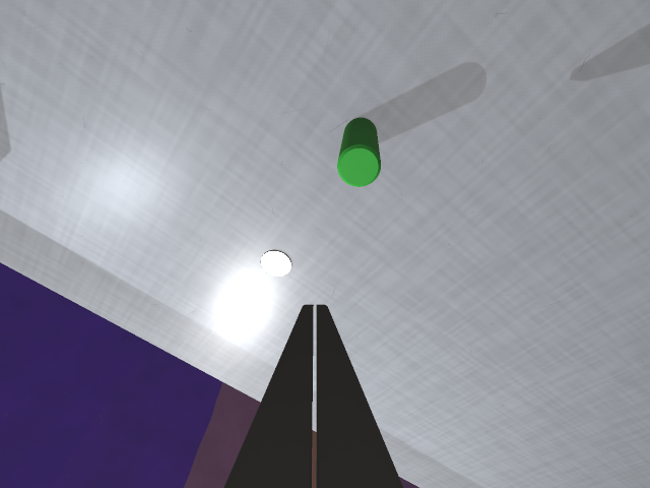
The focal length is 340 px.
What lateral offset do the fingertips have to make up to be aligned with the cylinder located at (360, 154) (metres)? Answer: Right by 0.022m
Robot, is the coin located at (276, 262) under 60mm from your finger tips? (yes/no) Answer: No
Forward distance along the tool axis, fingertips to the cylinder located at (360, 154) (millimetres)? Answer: 65mm
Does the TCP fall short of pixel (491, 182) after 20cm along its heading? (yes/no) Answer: No
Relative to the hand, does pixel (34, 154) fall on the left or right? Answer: Left
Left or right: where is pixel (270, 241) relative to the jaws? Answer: Left
